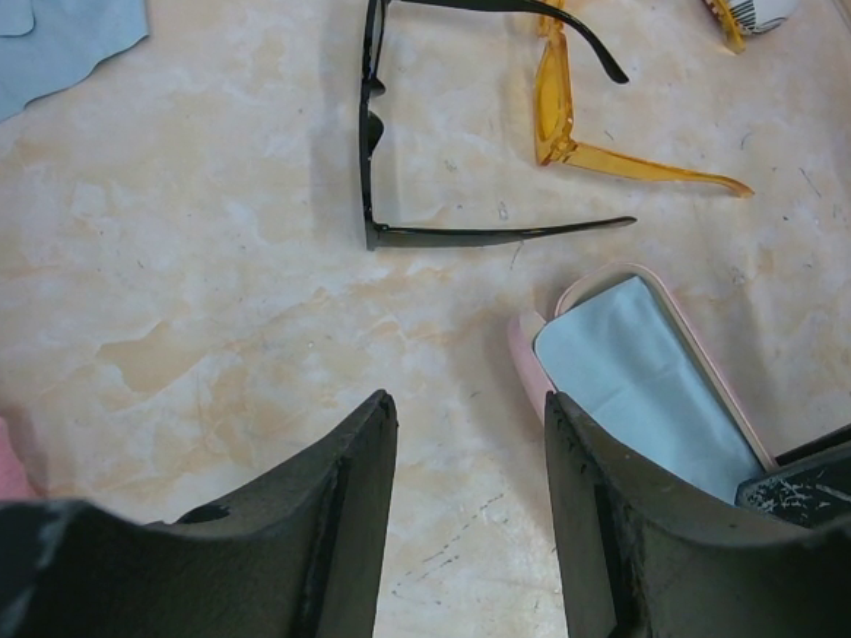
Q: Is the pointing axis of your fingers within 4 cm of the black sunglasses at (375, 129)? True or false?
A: false
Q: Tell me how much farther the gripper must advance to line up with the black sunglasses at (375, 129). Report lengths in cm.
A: Around 17.8 cm to go.
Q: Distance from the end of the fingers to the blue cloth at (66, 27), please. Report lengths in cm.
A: Approximately 28.0 cm.
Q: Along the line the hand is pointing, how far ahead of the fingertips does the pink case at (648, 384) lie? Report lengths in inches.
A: I'd say 3.2 in.
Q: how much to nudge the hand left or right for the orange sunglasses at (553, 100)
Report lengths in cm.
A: Something like 4.4 cm right.
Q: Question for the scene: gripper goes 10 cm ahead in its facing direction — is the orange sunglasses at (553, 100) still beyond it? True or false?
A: true
